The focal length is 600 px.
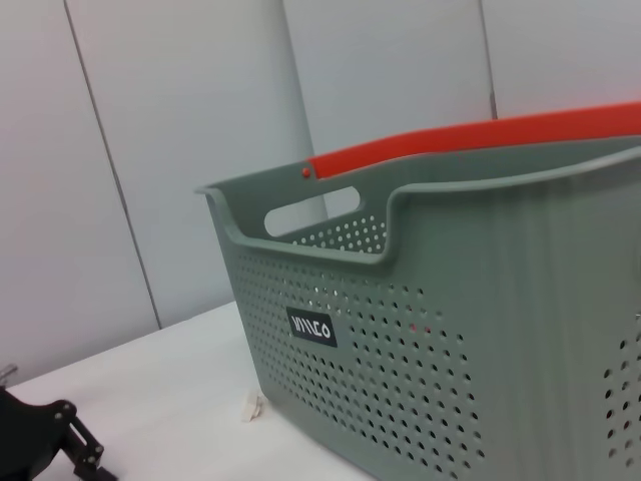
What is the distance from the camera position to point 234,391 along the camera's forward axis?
1.864ft

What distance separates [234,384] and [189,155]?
37.4cm

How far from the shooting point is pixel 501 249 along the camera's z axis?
24.6 centimetres

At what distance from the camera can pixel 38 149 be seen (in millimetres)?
747

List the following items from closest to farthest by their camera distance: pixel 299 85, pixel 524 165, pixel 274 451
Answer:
pixel 274 451
pixel 524 165
pixel 299 85

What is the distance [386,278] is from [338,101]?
0.50 metres

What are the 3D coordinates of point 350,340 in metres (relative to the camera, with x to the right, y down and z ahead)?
(0.014, 0.057, 0.354)

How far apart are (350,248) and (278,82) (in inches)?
14.88

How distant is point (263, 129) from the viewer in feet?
2.89

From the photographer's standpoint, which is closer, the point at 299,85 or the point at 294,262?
the point at 294,262

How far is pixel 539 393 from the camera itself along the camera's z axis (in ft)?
0.85

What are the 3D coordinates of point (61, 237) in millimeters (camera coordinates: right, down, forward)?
(-334, -6, 771)

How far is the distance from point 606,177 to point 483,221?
0.05 m

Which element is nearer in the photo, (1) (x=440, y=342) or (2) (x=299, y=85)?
(1) (x=440, y=342)

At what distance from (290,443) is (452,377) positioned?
0.21 meters

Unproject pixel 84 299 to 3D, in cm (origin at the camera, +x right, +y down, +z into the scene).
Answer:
(-31.4, 7.3, 79.3)

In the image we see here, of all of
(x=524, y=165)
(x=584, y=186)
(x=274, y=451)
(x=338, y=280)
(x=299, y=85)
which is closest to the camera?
(x=584, y=186)

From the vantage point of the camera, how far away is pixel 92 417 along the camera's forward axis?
22.93 inches

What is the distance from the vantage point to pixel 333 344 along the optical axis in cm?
37.3

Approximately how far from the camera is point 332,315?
14.26 inches

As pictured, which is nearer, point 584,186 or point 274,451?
point 584,186

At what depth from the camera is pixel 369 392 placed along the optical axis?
1.165 ft

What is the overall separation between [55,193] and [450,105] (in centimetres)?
49.4
